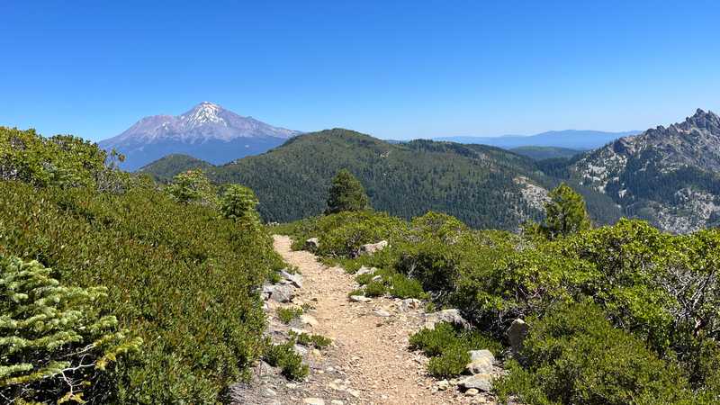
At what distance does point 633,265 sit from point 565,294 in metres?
2.32

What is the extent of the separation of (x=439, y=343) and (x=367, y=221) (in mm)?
15984

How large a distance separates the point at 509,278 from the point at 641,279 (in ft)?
10.3

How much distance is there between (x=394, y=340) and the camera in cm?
1161

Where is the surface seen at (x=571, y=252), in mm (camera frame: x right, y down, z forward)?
(6660, 1576, 12461)

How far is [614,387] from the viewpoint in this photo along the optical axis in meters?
7.05

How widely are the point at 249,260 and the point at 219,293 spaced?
3.58 metres

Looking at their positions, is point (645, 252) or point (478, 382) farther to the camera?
point (645, 252)

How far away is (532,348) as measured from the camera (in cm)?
897

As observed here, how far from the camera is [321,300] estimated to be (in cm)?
1554

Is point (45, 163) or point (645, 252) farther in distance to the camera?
point (45, 163)

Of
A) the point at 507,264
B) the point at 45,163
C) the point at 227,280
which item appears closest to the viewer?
the point at 227,280

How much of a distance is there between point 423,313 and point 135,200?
1017cm

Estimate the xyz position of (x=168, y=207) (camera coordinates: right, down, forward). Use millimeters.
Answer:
(-6482, 168, 13383)

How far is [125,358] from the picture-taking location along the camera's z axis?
4938mm

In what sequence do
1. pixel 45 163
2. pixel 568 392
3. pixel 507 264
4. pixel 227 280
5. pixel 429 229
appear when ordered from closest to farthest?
pixel 568 392
pixel 227 280
pixel 507 264
pixel 45 163
pixel 429 229

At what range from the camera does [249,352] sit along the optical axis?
274 inches

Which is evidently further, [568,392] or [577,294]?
[577,294]

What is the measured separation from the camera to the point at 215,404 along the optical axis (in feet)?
19.2

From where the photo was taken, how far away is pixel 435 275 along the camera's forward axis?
15.8m

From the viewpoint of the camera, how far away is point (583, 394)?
721 cm

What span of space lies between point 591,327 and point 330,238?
17138 mm

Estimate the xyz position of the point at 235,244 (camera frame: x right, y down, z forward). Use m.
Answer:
(-4.04, 1.36, 12.80)
